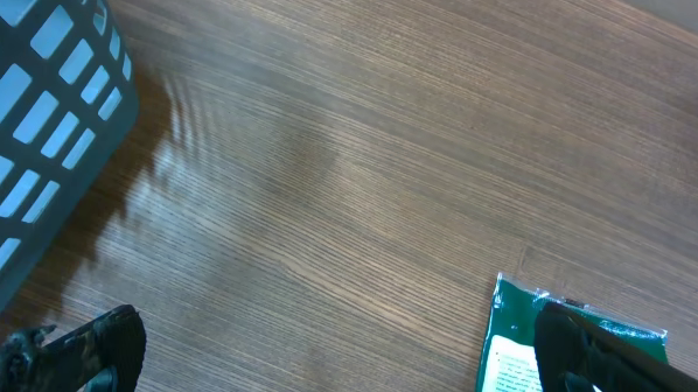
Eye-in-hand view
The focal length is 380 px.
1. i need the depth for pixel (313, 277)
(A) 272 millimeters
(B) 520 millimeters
A
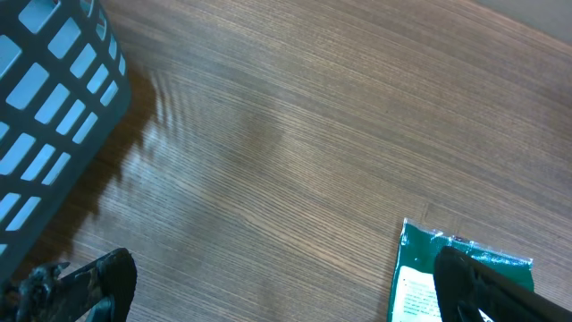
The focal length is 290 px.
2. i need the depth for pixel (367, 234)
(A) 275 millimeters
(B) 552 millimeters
A
